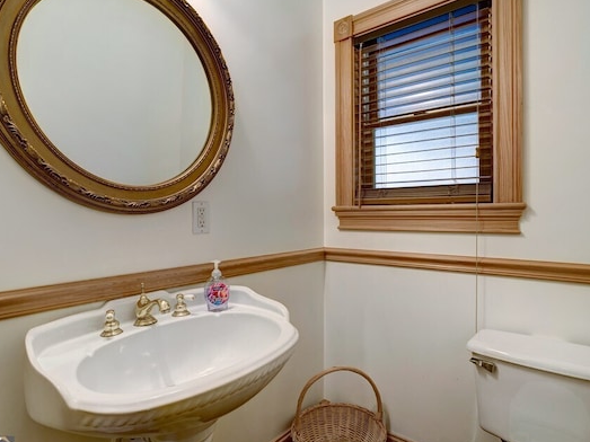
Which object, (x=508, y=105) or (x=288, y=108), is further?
(x=288, y=108)

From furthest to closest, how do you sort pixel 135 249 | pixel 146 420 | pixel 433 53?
pixel 433 53 > pixel 135 249 > pixel 146 420

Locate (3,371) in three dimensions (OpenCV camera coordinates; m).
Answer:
(-0.69, 0.36, 0.81)

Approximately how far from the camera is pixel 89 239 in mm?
950

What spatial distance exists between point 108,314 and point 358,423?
1.26 m

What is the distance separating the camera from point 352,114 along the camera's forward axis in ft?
5.45

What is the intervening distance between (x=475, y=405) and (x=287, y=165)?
4.17 feet

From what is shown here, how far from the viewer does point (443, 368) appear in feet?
4.56

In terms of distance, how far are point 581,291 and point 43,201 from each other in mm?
1667

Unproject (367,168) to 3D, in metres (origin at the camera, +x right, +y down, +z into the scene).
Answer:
(0.37, -0.27, 1.67)

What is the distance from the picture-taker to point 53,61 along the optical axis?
902 mm

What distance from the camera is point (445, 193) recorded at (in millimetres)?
1440

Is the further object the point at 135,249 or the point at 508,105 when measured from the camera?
the point at 508,105

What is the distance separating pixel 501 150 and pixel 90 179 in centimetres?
140

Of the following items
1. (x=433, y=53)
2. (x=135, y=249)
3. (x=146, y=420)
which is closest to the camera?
(x=146, y=420)

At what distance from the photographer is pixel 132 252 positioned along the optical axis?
1039 mm

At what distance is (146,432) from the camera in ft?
2.06

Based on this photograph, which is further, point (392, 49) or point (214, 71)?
point (392, 49)

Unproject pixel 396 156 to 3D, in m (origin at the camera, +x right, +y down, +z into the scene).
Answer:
(0.49, -0.31, 1.59)

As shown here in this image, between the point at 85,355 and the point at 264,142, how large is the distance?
991 mm

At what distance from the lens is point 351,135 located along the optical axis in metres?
1.66

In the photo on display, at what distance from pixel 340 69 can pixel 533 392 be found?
156 centimetres

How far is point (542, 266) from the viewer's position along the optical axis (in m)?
1.17
